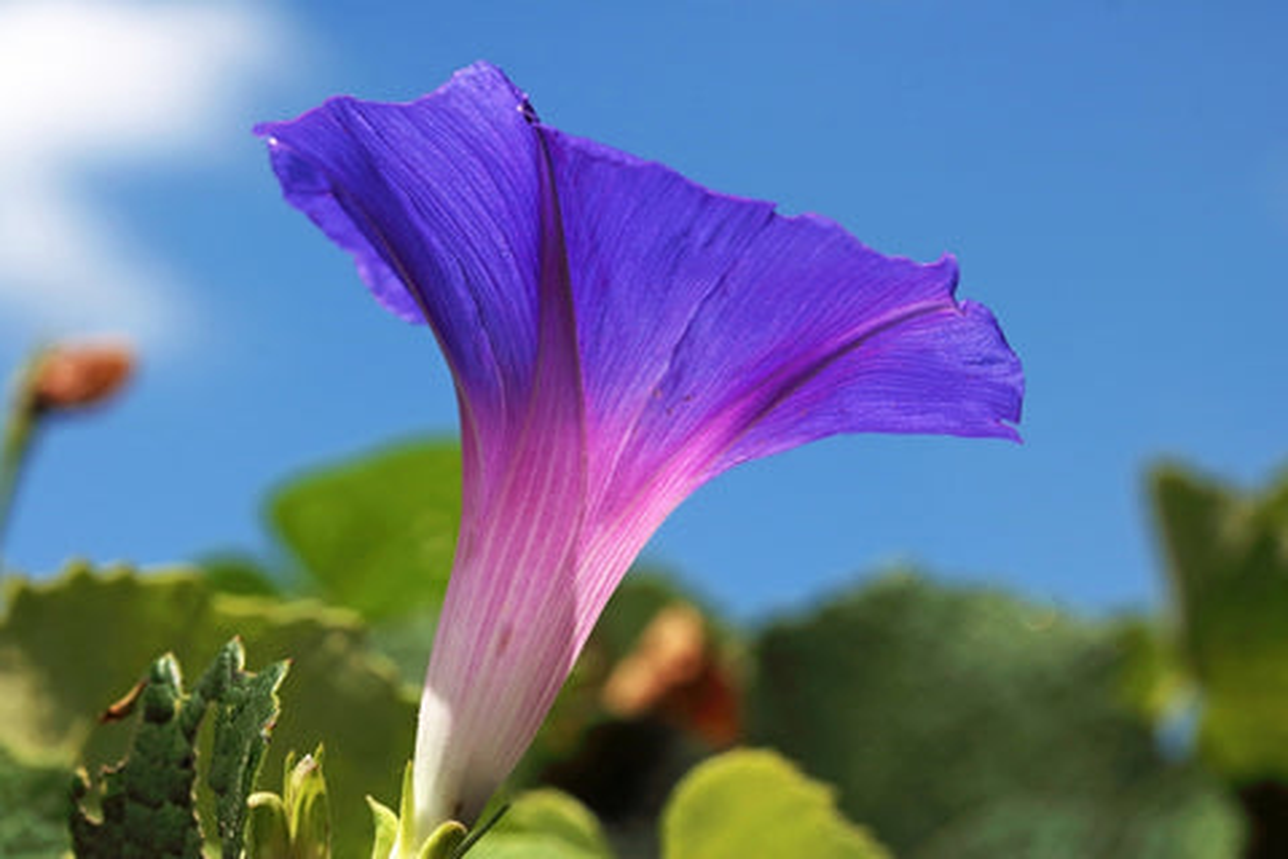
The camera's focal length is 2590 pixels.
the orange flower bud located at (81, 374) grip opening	8 millimeters
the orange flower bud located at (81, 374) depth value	331 millimeters
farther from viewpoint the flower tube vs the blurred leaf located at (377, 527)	The blurred leaf
